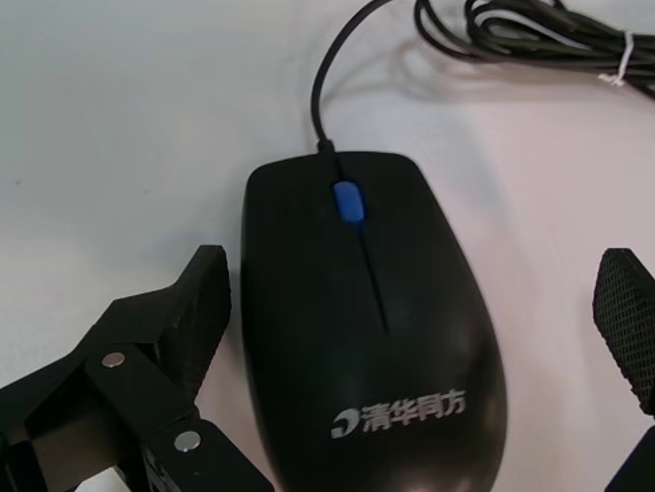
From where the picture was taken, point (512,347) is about 181 mm away.
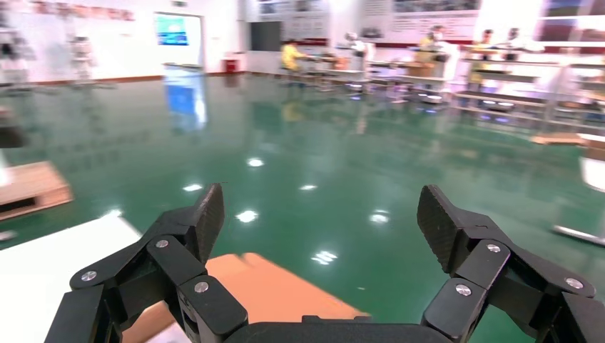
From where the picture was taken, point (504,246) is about 99 mm away.
